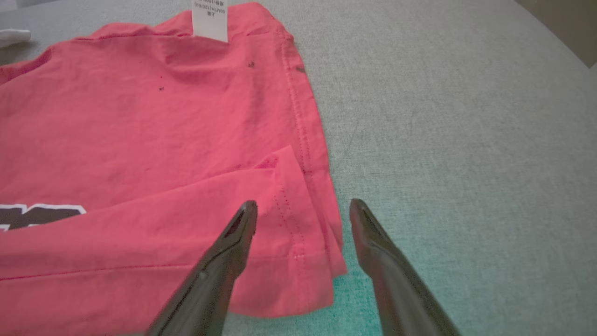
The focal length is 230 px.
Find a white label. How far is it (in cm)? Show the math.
Position in the image: (210, 19)
Opposite edges: (192, 21), (227, 21)
Size in pixels = 227 - 192 = 35 px
Actual size: about 2.5 cm
Distance from the camera = focal length * actual size / size in pixels = 230 * 2.5 / 35 = 16.4 cm
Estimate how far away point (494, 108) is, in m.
0.181
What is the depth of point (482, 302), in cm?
12.4
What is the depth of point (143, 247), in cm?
10.8
